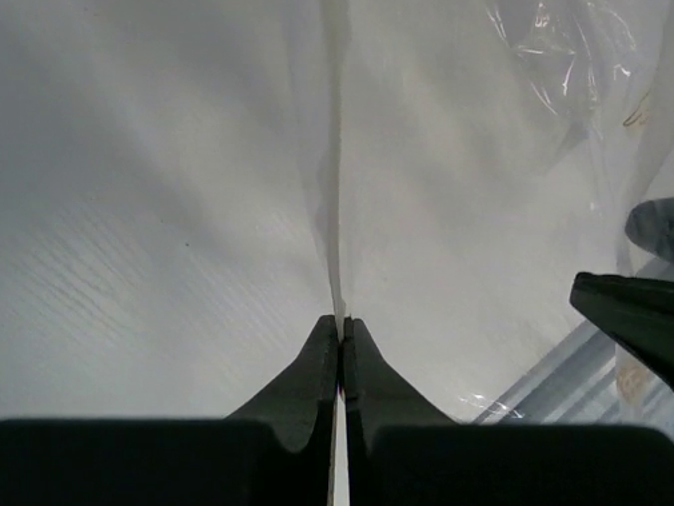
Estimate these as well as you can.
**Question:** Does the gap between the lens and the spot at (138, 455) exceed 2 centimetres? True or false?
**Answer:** true

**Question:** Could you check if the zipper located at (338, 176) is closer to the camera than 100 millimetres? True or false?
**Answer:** false

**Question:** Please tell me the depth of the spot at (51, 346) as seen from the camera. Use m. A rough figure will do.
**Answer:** 0.25 metres

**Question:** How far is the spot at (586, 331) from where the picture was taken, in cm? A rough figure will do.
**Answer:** 36 centimetres

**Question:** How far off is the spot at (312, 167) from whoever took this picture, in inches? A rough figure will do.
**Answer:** 11 inches

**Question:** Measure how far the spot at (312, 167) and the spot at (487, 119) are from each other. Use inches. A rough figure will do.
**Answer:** 4 inches

